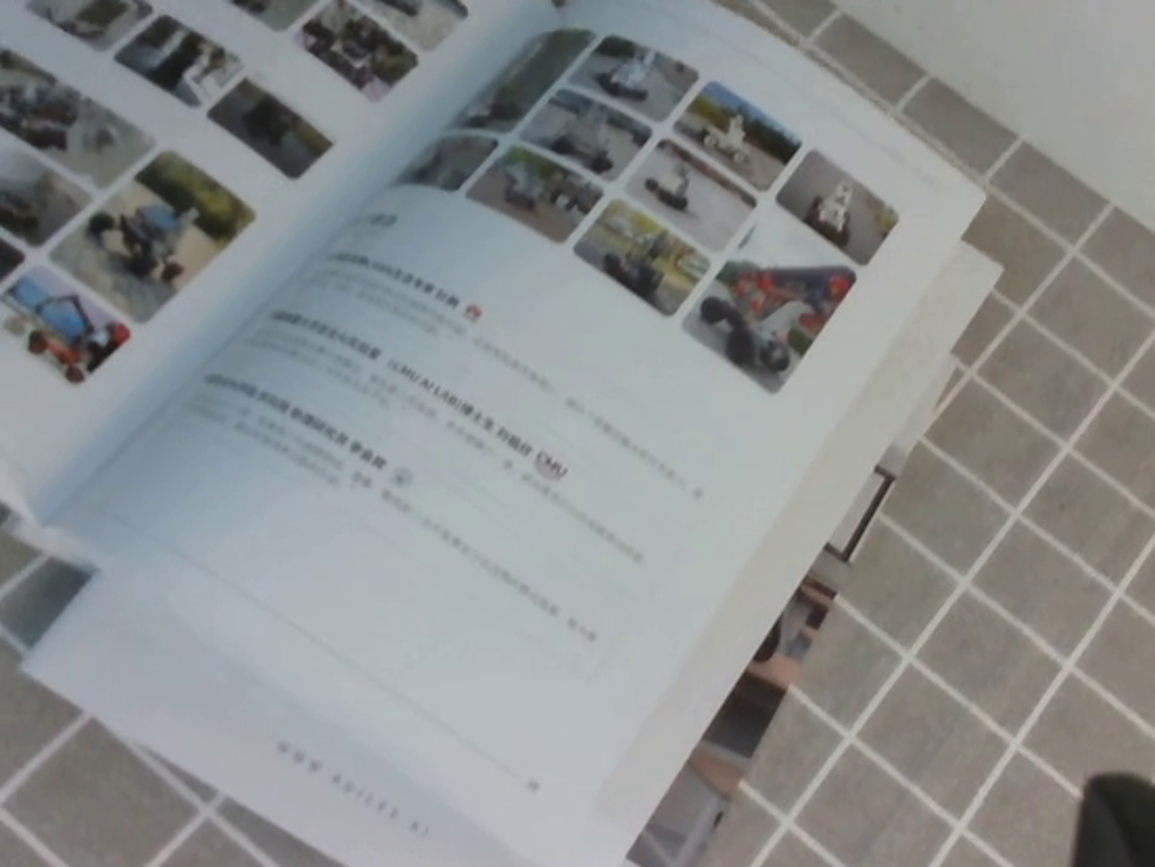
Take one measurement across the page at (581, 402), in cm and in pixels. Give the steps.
Real size ≈ 18.4 cm
Edges: (339, 239), (770, 530)
Size in the image = √((770 - 339)² + (530 - 239)²) = 520 px
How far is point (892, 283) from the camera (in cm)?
44.4
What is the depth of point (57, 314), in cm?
42.7
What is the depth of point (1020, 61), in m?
0.545
